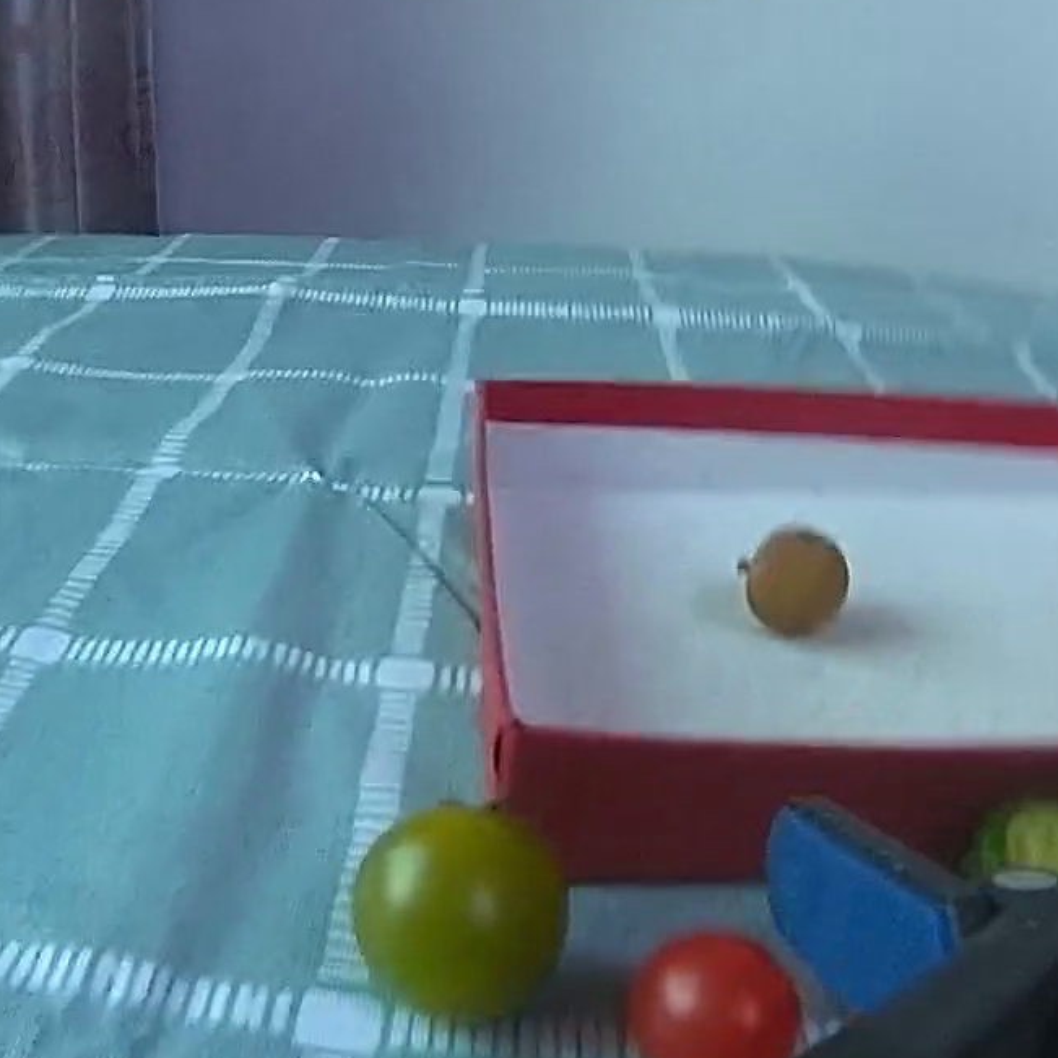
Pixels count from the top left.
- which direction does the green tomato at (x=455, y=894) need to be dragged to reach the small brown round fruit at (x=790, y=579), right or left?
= right
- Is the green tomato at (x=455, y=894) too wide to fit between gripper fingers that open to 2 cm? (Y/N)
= Y.
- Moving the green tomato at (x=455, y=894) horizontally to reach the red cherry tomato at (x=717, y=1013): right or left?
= right
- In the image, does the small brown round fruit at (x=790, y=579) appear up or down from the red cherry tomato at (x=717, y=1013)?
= up
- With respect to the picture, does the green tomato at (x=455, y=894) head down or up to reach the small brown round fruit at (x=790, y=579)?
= up
